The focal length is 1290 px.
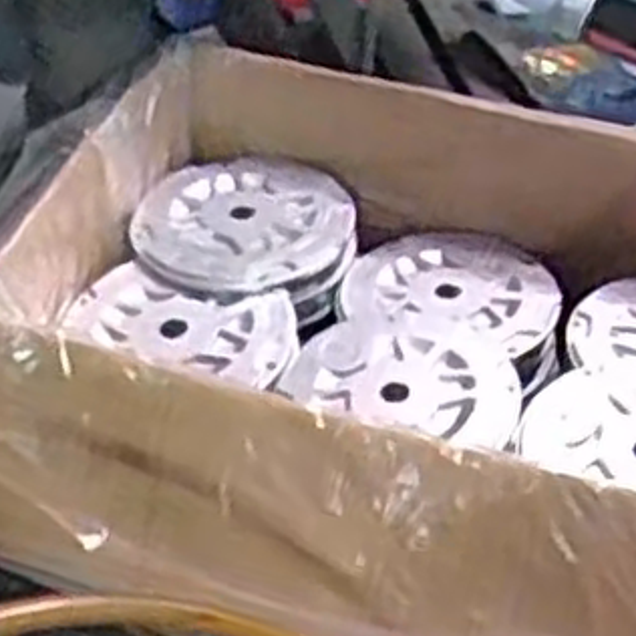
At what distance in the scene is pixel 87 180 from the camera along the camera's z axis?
0.795 metres

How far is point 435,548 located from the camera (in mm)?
615

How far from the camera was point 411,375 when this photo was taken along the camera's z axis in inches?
29.09

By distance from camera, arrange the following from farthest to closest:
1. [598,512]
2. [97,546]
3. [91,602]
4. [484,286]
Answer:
[484,286], [97,546], [598,512], [91,602]

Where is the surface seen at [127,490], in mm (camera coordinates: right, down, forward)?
(-97, 88, 675)

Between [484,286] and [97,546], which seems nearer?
[97,546]

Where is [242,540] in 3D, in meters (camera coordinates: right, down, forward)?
(-0.037, 0.111, 0.652)

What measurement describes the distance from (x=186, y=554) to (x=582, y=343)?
0.857 ft

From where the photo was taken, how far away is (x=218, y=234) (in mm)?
820

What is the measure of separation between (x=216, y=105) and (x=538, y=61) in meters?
0.312

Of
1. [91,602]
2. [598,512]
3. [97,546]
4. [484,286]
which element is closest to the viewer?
[91,602]

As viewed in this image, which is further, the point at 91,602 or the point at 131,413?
the point at 131,413

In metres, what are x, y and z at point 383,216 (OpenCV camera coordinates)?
(0.045, -0.069, 0.881)

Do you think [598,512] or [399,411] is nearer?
[598,512]

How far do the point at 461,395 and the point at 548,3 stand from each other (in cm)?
58.1

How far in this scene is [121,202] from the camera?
32.76 inches

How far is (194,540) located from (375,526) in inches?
3.82

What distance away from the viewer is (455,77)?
3.510ft

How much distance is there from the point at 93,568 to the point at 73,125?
0.275 meters

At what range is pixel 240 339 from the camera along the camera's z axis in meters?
0.764

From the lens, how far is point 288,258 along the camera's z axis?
0.786 metres

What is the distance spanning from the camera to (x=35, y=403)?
2.252 feet

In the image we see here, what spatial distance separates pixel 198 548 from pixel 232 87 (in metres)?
0.340
